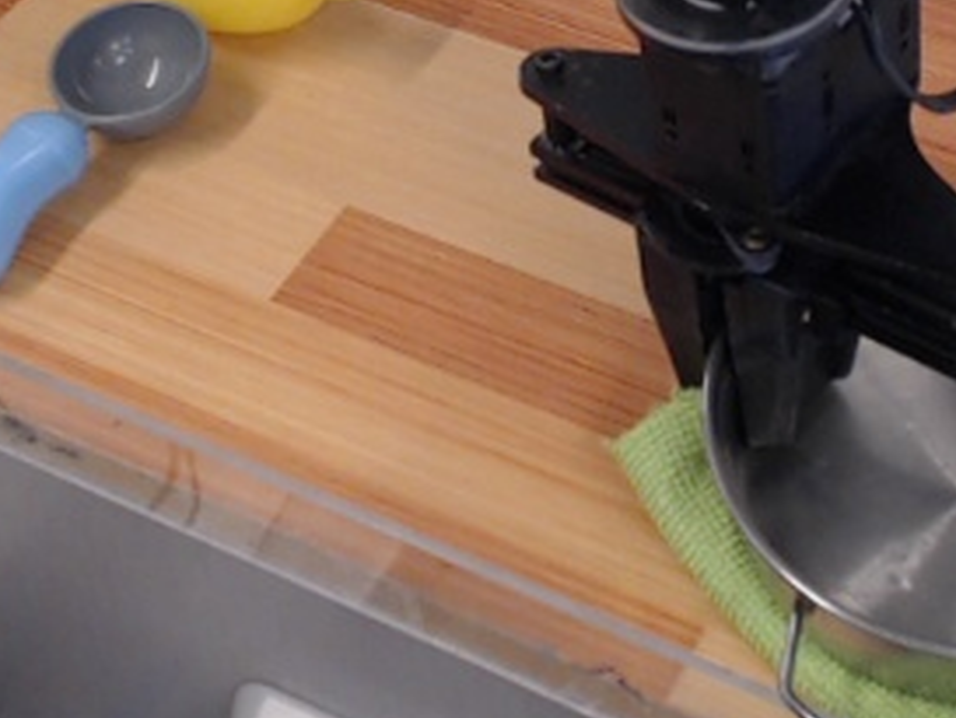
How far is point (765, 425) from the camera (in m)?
0.407
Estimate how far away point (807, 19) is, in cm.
33.5
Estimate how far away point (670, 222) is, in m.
0.389
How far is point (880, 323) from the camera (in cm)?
37.6
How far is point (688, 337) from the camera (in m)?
0.403
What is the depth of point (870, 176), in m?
0.371
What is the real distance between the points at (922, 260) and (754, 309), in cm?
3.8
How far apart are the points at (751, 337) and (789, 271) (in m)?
0.018
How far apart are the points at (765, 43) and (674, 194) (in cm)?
6.4
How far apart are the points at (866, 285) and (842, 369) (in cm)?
4.6
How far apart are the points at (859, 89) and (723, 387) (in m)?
0.079
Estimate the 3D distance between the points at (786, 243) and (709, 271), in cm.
2.0
